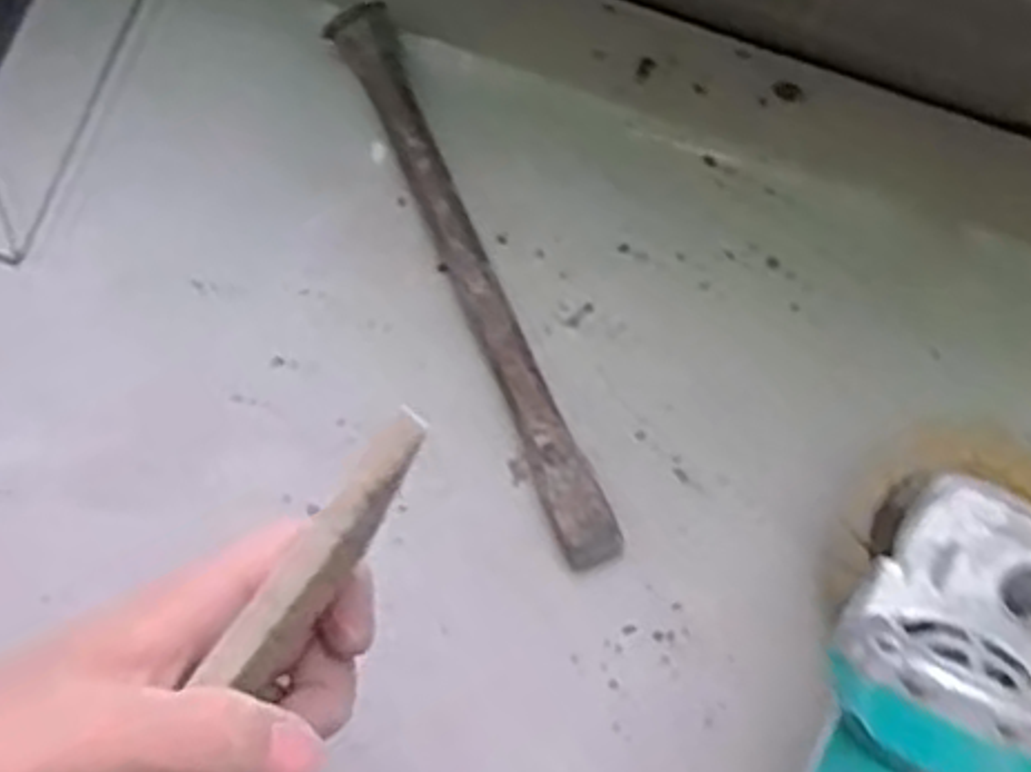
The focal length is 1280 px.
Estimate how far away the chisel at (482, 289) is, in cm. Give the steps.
Endpoints: (348, 7), (601, 563)
Physical size ≈ 25.0 cm
Size in pixels = √((601 − 348)² + (563 − 7)²) = 611 px
Depth = focal length × physical size ÷ size in pixels = 1280 × 25.0 ÷ 611 = 52.4 cm
